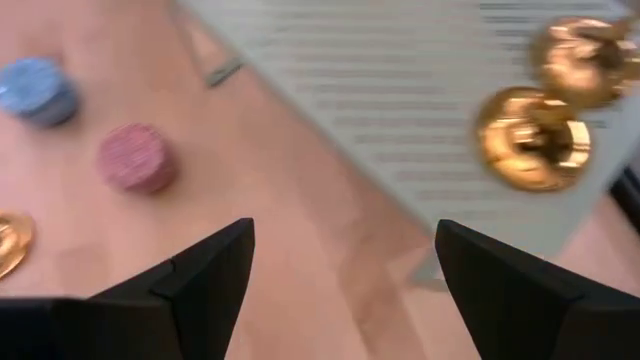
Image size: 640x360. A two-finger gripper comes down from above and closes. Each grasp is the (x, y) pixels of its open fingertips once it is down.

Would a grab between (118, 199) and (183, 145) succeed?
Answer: Yes

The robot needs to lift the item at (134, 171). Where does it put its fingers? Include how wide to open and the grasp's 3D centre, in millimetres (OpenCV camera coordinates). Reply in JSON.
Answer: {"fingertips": [[115, 197], [173, 133]], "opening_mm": 80, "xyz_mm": [-168, -15, 314]}

